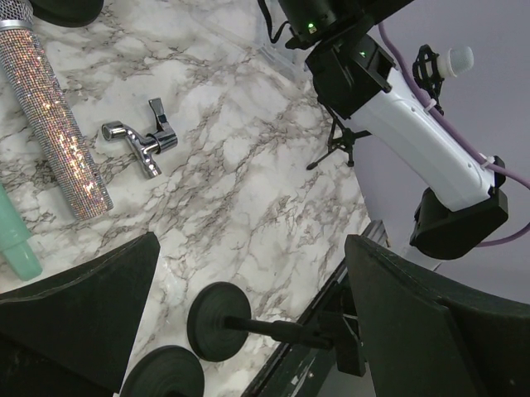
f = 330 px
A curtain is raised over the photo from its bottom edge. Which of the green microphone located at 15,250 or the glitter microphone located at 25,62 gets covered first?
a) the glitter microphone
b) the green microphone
b
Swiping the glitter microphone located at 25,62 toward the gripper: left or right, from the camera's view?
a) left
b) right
b
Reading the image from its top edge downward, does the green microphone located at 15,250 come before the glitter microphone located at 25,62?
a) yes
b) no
b
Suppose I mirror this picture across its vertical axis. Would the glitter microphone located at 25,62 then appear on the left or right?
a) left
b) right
b
